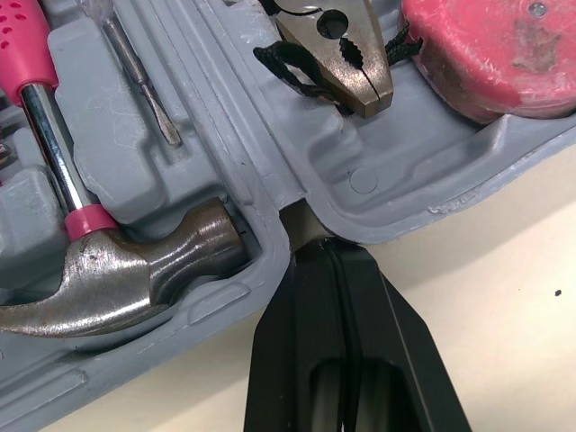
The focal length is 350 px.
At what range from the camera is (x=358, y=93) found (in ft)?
0.34

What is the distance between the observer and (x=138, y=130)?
10.4 cm

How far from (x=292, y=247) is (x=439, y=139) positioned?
0.189 ft

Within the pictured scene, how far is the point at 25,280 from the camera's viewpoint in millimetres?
103

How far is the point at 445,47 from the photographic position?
0.329ft

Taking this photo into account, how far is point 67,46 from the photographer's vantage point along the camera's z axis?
4.43 inches

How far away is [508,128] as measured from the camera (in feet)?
0.33

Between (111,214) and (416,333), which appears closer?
(416,333)

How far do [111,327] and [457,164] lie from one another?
0.351ft

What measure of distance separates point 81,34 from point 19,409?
0.363 ft

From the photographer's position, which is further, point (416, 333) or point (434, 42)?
point (434, 42)

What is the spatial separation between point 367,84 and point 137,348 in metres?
0.10

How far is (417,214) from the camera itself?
0.10 m

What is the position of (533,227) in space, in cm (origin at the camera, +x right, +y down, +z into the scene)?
(8.0, 0.3, 11.5)

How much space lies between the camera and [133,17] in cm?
11.8

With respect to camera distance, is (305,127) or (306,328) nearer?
(306,328)

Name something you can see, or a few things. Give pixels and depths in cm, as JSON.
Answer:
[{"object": "hammer", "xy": [136, 269], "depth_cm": 9.4}]

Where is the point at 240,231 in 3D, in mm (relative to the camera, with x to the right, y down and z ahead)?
(-14, 4, 100)
